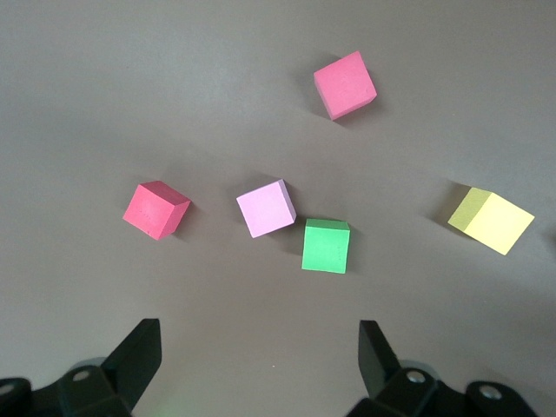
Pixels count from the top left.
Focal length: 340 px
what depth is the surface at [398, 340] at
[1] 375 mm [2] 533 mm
[2] 533 mm

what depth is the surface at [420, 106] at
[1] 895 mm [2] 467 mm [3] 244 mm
[2] 467 mm

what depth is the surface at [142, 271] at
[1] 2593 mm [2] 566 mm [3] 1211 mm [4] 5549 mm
[2] 566 mm

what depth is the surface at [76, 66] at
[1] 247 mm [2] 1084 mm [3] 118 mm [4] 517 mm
[4] 517 mm

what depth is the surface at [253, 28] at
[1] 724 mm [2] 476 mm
[2] 476 mm

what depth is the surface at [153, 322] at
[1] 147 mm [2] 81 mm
[1] 147 mm

